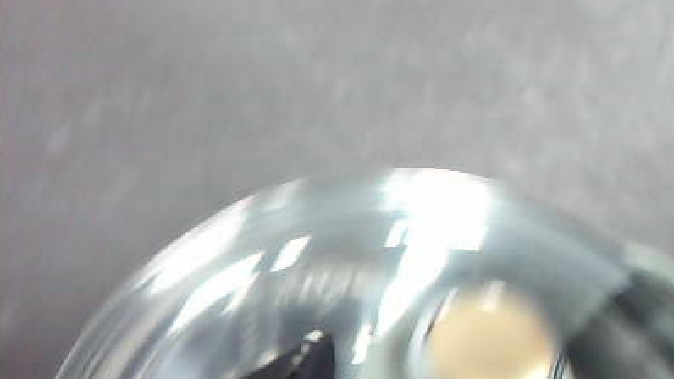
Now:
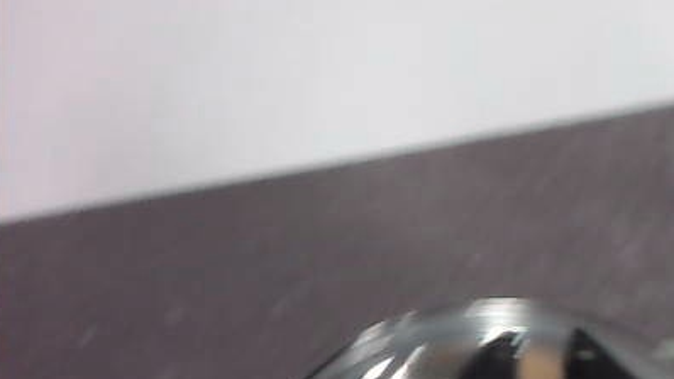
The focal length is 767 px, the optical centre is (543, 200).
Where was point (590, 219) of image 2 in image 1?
[485, 46]
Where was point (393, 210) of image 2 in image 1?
[226, 7]
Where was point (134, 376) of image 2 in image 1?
out of view
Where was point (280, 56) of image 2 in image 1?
out of view
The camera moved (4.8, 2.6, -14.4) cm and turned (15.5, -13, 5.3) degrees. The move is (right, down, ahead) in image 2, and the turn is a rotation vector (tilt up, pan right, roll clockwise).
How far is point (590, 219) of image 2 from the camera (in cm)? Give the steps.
Match in image 1: (485, 46)
Lens distortion: small
Without the rotation = (485, 46) rotated by (-15.5, 13, -5.3) degrees = (656, 254)
Shift in x = 656 - 590 = 66 px
Pixels from centre = 656 - 543 = 113 px
Depth = (focal length * move right - pixels from centre * move ahead) / shift = (767 * 4.8 - 113 * (-14.4)) / 66 = (3681.6 - (-1627.2)) / 66 = 5308.8 / 66 = 80.4 cm
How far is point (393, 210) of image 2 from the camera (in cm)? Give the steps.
Match in image 1: (226, 7)
Lens distortion: small
Without the rotation = (226, 7) rotated by (-15.5, 13, -5.3) degrees = (415, 244)
Shift in y = 244 - 210 = 34 px
Pixels from centre = 244 - 200 = 44 px
Depth = (focal length * move down - pixels from centre * move ahead) / shift = (767 * 2.6 - 44 * (-14.4)) / 34 = (1994.2 - (-633.6)) / 34 = 2627.8 / 34 = 77.3 cm
